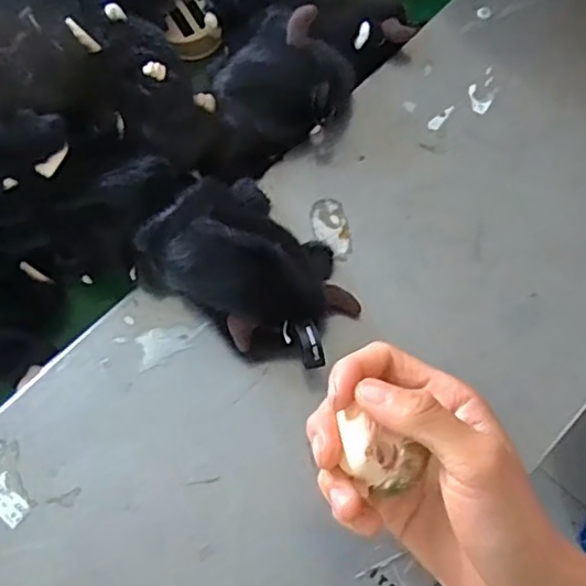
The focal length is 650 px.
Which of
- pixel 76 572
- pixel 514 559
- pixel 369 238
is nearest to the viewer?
pixel 514 559

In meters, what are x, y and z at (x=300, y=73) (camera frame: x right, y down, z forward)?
(0.004, -0.138, 0.405)

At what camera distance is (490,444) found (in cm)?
27.7

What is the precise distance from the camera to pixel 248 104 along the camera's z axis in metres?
0.416

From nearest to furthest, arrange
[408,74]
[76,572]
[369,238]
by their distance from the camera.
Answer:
[76,572]
[369,238]
[408,74]

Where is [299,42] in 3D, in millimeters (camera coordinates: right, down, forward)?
(4, -154, 398)

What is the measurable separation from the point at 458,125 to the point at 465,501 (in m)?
0.256

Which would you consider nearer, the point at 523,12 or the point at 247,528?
the point at 247,528

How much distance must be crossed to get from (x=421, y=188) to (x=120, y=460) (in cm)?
24.5

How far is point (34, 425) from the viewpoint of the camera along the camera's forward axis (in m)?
0.374

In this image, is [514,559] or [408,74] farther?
[408,74]

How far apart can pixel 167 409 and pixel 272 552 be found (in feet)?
0.319

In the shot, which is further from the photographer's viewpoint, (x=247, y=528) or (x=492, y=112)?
(x=492, y=112)

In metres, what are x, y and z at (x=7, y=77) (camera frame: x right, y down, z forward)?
(-0.166, -0.125, 0.376)

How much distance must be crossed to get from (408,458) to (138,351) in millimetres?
175

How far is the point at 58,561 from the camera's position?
0.349 meters

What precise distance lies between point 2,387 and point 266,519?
183mm

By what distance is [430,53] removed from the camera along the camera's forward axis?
45.4 centimetres

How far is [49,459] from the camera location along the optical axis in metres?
0.368

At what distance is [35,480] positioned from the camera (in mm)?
364

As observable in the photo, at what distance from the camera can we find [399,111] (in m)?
0.436

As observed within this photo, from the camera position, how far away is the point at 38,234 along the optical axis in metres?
0.397

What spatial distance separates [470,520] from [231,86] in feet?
0.954
